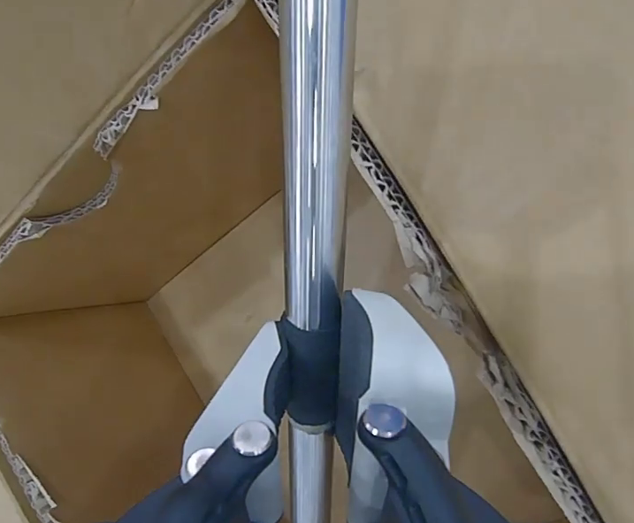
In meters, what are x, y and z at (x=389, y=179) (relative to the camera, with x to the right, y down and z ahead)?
(0.022, -0.025, 0.140)

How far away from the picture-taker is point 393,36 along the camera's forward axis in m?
0.135

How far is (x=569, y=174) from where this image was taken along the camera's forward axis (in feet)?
0.383

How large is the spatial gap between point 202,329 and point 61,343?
0.332 ft

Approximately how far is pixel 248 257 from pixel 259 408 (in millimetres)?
226

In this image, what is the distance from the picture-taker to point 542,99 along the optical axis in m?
0.119

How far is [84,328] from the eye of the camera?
274 mm

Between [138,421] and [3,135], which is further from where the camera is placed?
[138,421]

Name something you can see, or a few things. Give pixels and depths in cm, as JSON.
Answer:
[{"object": "shiny chrome metal rod", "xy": [313, 103], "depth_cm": 9.9}]

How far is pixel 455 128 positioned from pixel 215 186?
0.516 feet

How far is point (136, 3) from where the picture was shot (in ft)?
0.479

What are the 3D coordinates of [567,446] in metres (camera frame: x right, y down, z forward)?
(0.072, 0.055, 0.118)

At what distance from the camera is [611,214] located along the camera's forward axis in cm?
11.3

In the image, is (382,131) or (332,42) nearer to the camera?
(332,42)

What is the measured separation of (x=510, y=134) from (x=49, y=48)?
14.9 centimetres

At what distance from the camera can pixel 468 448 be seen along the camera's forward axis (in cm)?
27.7

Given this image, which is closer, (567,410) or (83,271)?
(567,410)

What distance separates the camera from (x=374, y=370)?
0.313 ft
